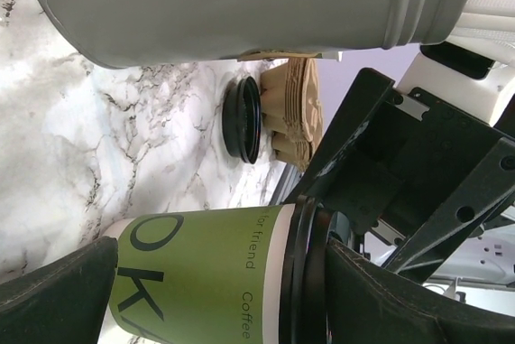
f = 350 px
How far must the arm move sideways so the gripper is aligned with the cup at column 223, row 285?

Estimate: 4 mm to the right.

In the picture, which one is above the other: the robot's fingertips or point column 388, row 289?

The robot's fingertips appear above point column 388, row 289 in the picture.

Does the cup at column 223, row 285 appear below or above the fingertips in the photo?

The cup at column 223, row 285 appears below the fingertips in the photo.

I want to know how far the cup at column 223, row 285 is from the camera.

142 mm, roughly.

